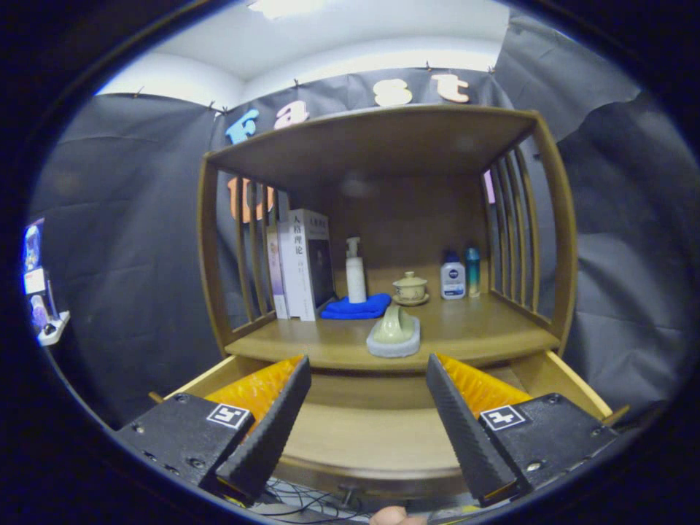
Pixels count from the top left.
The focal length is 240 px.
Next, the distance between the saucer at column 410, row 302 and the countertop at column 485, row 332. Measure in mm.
218 millimeters

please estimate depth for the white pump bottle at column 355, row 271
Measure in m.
0.576 meters

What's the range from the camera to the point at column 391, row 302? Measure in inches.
22.5 inches

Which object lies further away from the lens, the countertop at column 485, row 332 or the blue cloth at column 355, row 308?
the blue cloth

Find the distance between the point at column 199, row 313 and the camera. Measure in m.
1.026 meters

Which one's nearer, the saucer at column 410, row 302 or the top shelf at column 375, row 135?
the top shelf

